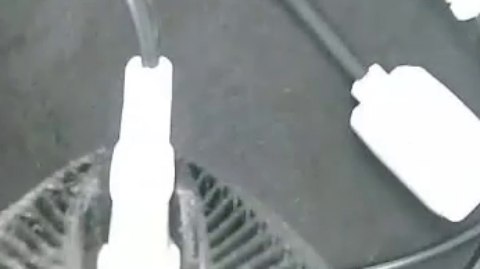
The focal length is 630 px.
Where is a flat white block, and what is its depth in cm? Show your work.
Pixel: (430, 139)
Opposite edges: (390, 169), (460, 99)
Span in the image = √((460 − 390)² + (169 − 99)²) = 99 px
Physical span ≈ 3.2 cm
Distance from the camera = focal length × physical span ÷ span in the image = 630 × 3.2 ÷ 99 = 20.4 cm
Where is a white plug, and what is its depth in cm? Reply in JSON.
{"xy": [142, 171], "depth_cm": 11.9}
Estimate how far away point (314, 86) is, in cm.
22.8
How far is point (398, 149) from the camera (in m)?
0.211
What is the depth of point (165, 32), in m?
0.228
